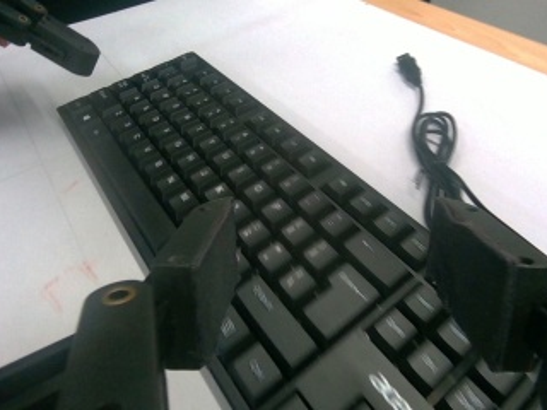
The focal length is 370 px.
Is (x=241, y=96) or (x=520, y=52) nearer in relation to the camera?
(x=241, y=96)

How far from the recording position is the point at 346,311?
167mm

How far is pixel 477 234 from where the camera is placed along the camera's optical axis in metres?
0.078

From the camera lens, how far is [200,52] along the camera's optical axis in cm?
38.7

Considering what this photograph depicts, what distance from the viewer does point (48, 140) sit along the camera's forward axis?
309 mm

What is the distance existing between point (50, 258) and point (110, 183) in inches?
2.21

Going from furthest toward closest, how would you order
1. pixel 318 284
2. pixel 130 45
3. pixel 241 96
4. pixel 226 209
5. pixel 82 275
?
1. pixel 130 45
2. pixel 241 96
3. pixel 82 275
4. pixel 318 284
5. pixel 226 209

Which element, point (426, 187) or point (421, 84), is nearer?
point (426, 187)

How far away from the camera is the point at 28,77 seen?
0.379 meters

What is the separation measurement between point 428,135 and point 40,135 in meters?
0.308

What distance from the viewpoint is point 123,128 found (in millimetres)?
278

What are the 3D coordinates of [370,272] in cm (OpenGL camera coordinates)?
(4.7, -3.3, -17.8)

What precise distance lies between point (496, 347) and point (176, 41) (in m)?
0.420

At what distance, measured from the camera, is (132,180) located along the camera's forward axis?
243 mm

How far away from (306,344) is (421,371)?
0.048m

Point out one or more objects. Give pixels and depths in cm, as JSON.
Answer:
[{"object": "keyboard", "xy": [221, 171], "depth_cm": 23.8}]

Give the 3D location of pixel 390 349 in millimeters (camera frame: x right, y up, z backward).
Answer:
(50, -62, -155)

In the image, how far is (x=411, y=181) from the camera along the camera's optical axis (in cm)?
24.4
